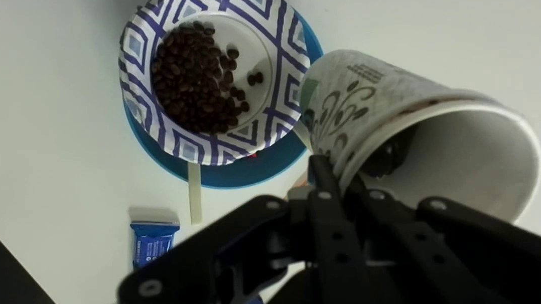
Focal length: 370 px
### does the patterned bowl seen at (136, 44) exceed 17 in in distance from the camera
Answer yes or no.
No

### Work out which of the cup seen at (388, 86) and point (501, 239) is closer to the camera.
Point (501, 239)

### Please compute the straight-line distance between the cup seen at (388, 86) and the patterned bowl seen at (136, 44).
18.6 cm

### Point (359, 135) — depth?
14.8 cm

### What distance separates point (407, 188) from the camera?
20.9 cm

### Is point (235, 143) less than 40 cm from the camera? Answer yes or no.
Yes

